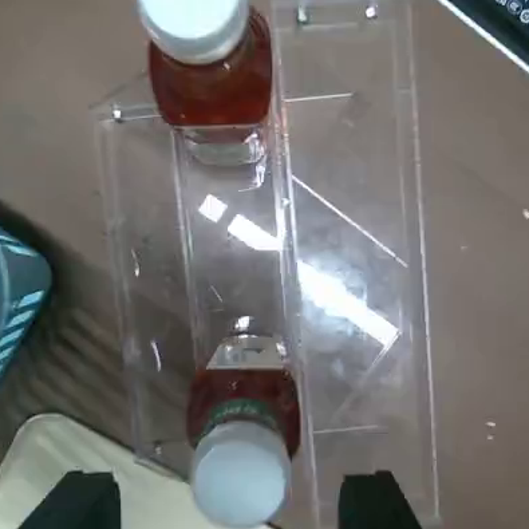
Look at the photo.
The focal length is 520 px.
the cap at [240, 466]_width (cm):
3.9
